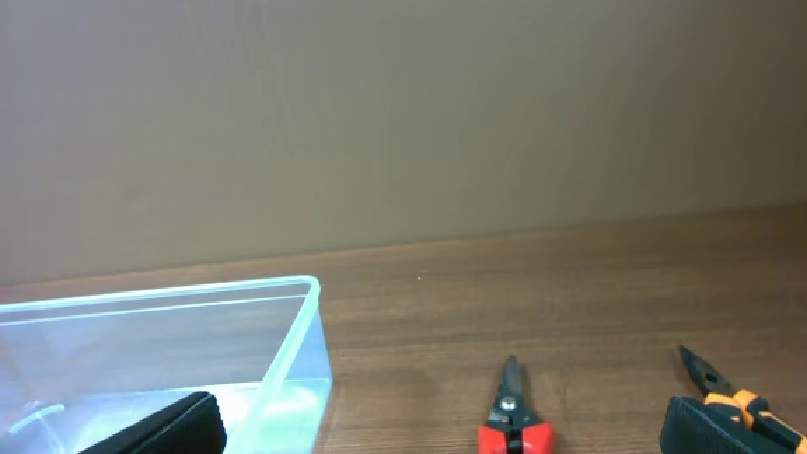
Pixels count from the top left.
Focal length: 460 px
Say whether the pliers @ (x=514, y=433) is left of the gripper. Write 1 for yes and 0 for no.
0
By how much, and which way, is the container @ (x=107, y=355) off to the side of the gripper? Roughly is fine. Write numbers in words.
Left twenty-eight centimetres.
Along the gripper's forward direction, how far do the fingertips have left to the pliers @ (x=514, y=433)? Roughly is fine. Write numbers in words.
Fifteen centimetres.
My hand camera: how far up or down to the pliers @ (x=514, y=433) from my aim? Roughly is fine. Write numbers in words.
Down seventeen centimetres.
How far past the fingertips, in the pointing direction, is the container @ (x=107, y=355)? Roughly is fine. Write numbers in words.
Twenty-three centimetres.
